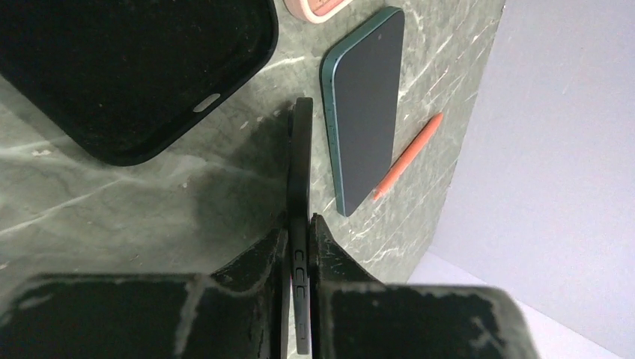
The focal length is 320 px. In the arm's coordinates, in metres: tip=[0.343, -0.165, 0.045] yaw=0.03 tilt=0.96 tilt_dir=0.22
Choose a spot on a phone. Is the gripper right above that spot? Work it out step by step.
Phone: pixel (362, 61)
Where the gripper would land: (252, 190)
Error right in the picture ≈ 0.077 m
Error up in the picture ≈ 0.046 m
Picture right, in the arm's axes = (cos(yaw), sin(yaw)) = (cos(0.03), sin(0.03)) = (1.000, 0.030)
Picture up, in the arm's axes = (-sin(yaw), cos(yaw)) = (-0.030, 1.000)
Move = error right · picture right + error up · picture up = 0.077 · (1.000, 0.030) + 0.046 · (-0.030, 1.000) = (0.076, 0.048) m
Goal = tip + move = (0.343, -0.165) + (0.076, 0.048) = (0.419, -0.117) m
Length of the move = √(0.076² + 0.048²) = 0.090 m
Lined up (within 0.02 m)? 0.090 ≥ 0.02, so no
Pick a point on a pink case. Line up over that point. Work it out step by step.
Pink case: pixel (318, 15)
Where the gripper would land: (252, 190)
Error right in the picture ≈ 0.040 m
Error up in the picture ≈ 0.076 m
Picture right, in the arm's axes = (cos(yaw), sin(yaw)) = (cos(0.03), sin(0.03)) = (1.000, 0.030)
Picture up, in the arm's axes = (-sin(yaw), cos(yaw)) = (-0.030, 1.000)
Move = error right · picture right + error up · picture up = 0.040 · (1.000, 0.030) + 0.076 · (-0.030, 1.000) = (0.038, 0.077) m
Goal = tip + move = (0.343, -0.165) + (0.038, 0.077) = (0.381, -0.088) m
Length of the move = √(0.038² + 0.077²) = 0.086 m
Lined up before moving (within 0.02 m)? 0.086 ≥ 0.02, so no
